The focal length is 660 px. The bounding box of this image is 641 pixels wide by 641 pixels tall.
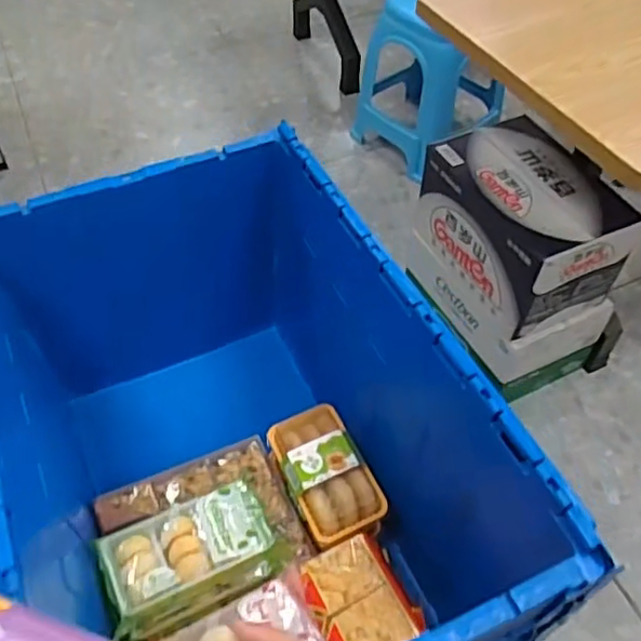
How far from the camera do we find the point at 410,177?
2138mm

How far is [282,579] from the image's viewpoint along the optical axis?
652 mm

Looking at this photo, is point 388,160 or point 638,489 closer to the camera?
point 638,489

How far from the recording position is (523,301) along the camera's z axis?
4.282ft

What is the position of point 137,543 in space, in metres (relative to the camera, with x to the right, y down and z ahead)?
(-0.188, 0.228, 0.677)

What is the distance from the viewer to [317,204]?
750mm

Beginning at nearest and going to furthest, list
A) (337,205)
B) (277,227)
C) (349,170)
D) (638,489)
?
1. (337,205)
2. (277,227)
3. (638,489)
4. (349,170)

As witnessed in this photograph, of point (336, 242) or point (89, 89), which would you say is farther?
point (89, 89)

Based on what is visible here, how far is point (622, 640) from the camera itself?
50.42 inches

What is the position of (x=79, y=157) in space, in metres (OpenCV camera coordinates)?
(-0.788, -0.533, 2.134)

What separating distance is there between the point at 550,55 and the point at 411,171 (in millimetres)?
1001

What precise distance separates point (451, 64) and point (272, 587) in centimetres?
163.6

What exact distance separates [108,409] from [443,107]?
1.404 m

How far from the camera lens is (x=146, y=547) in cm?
67.1

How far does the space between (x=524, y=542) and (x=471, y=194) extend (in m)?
0.781

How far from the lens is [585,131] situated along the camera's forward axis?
1008 mm

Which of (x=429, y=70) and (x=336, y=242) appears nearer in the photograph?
(x=336, y=242)

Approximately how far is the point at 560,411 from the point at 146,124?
1731mm

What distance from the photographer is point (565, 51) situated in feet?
3.731

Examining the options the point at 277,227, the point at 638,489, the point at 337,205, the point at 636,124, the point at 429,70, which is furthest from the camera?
the point at 429,70

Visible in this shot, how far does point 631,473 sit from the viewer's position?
4.914 ft

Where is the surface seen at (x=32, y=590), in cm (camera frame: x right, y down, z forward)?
(-24.4, 22.9, 56.0)

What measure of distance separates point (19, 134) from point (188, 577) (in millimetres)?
2255
